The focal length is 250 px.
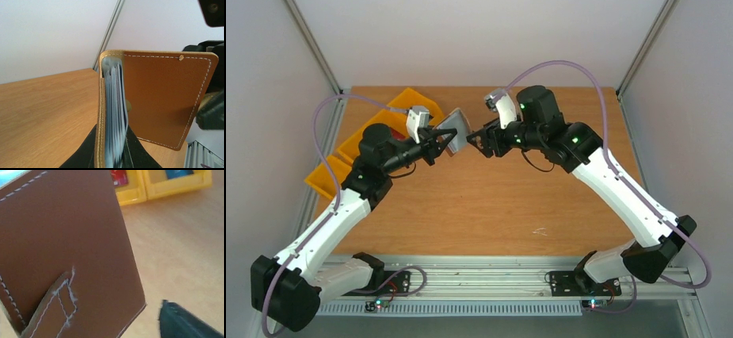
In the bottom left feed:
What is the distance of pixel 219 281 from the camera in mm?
441

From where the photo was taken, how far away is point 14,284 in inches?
3.45

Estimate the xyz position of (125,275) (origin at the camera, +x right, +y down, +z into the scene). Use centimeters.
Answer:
(0.6, 1.1, 13.2)

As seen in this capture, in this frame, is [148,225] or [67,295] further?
[148,225]

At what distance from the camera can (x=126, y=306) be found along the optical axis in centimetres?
14.0

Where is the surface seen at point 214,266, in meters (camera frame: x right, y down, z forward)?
(0.169, 0.020, 0.452)

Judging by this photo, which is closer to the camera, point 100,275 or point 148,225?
point 100,275

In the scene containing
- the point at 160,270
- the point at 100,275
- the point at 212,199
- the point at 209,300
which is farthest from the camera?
the point at 212,199

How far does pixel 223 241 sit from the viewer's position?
0.47m

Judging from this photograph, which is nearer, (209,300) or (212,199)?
(209,300)

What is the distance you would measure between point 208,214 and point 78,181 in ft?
1.45

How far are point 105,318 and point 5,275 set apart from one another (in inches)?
2.49

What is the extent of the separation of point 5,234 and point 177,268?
1.342 feet

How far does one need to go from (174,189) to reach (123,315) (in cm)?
40.0

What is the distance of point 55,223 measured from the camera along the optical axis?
0.311ft

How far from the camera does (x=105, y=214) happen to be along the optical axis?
11.3 centimetres

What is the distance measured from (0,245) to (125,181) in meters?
0.51

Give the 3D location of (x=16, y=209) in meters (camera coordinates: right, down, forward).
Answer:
(-0.032, -0.015, 0.082)

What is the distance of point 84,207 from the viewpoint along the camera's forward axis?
10.4 centimetres

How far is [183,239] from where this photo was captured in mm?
483

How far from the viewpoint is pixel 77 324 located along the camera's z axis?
117mm

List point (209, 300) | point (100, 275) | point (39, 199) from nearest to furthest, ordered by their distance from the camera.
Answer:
point (39, 199) → point (100, 275) → point (209, 300)

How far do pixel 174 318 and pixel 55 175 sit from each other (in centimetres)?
6.4
